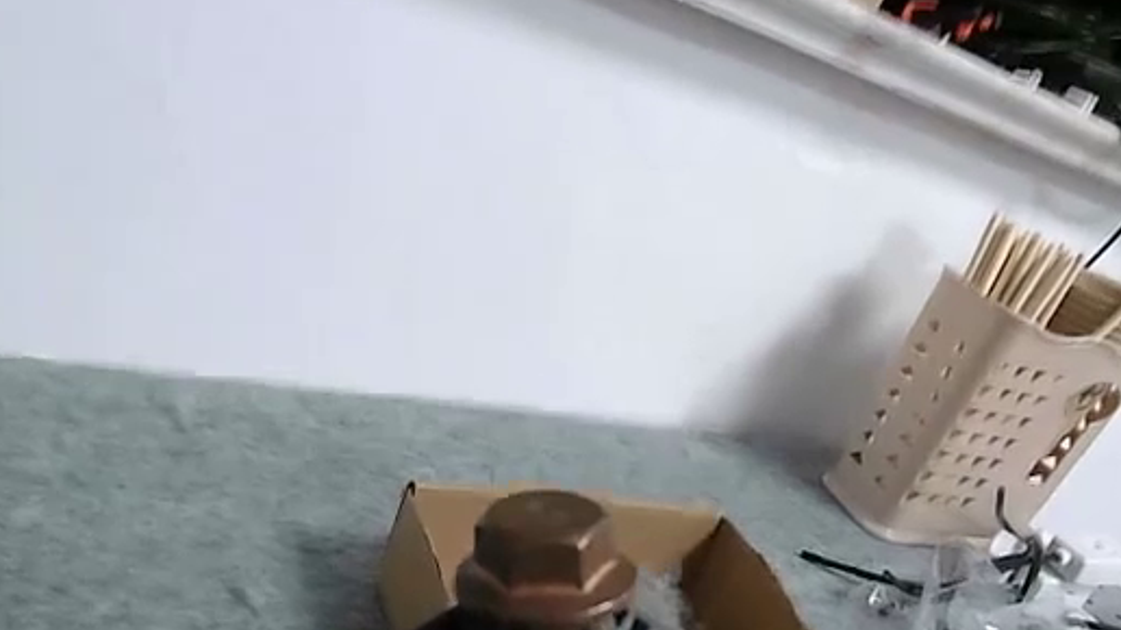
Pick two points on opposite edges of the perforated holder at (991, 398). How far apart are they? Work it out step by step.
True span: about 14.4 cm
Edge pixels: (918, 542), (1042, 328)
Span in pixels = sqrt((1042 - 918)^2 + (542 - 328)^2) = 247 px
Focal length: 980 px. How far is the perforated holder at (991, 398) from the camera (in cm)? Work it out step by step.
Distance from the camera = focal length * true span / span in pixels = 980 * 14.4 / 247 = 57.1 cm
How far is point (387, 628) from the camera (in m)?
0.34
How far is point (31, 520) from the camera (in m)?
0.33
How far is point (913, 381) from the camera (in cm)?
58.3
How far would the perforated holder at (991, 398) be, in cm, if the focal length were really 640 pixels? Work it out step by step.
Distance from the camera = focal length * true span / span in pixels = 640 * 14.4 / 247 = 37.3 cm
